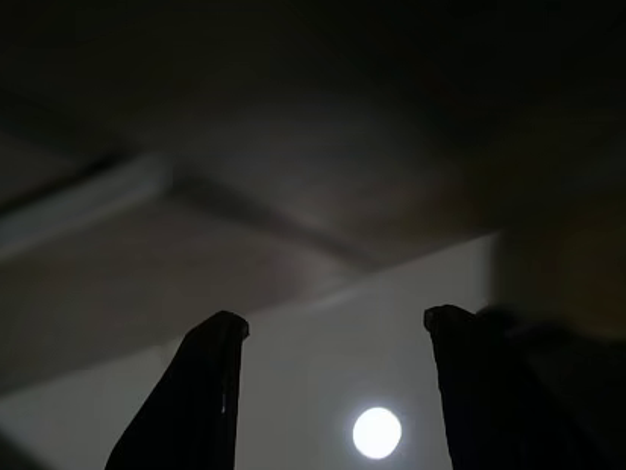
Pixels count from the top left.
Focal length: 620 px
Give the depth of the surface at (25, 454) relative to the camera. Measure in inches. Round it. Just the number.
30
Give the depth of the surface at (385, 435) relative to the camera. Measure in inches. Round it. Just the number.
26
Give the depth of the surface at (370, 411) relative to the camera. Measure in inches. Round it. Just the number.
26
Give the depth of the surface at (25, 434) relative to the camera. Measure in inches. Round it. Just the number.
30
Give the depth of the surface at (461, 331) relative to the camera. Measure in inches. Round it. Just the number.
4
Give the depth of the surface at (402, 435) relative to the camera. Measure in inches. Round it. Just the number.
26
